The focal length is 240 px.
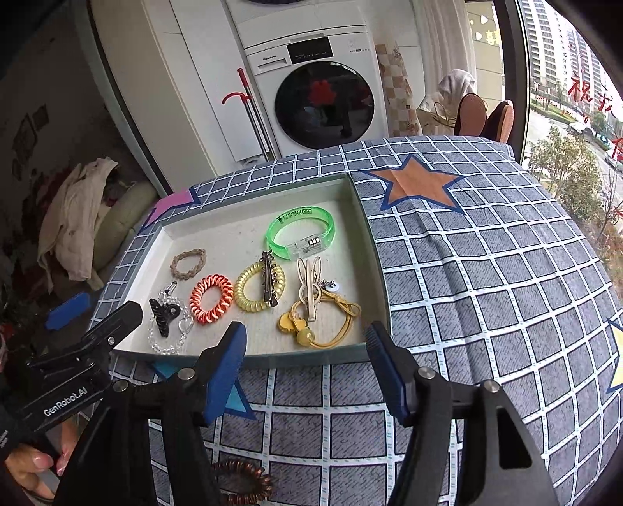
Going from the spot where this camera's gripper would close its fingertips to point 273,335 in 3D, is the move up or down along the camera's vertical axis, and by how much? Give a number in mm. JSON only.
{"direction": "down", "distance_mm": 21}

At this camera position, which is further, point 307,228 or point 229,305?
point 307,228

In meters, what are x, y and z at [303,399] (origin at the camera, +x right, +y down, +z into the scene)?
(-0.001, 0.096, 0.154)

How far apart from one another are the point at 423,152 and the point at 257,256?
31.8 cm

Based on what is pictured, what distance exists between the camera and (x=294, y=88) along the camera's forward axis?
2.984 feet

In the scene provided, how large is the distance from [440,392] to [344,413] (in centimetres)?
10.2

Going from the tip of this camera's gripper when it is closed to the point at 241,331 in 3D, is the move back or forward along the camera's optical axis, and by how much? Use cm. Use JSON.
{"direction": "back", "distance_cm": 2.0}

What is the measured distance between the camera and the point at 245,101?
80.0 centimetres

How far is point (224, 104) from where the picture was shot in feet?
3.210

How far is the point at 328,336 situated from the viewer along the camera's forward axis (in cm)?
18.0

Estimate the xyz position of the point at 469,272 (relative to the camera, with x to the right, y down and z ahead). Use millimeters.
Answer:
(148, 6, 179)

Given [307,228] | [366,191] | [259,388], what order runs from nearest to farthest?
[259,388]
[307,228]
[366,191]

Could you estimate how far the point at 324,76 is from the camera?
0.861 metres

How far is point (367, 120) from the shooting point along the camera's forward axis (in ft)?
3.383

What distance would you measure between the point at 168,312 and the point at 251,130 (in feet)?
3.854

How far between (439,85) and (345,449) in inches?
41.61

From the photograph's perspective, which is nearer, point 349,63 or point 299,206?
point 299,206

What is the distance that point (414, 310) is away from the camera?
17.7cm

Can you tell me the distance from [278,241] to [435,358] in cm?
19.7

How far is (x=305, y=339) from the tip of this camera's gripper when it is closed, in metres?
0.049

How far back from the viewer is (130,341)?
0.736 ft

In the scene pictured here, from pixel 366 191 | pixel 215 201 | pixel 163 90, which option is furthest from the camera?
pixel 163 90

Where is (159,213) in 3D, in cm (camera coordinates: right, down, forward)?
(-31.8, -11.5, 44.5)

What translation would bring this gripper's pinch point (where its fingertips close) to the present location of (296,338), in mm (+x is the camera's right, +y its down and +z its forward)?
(-8, 21, 56)

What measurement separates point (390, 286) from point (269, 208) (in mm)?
185

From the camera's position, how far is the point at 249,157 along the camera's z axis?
1.230 m

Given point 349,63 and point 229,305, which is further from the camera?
point 349,63
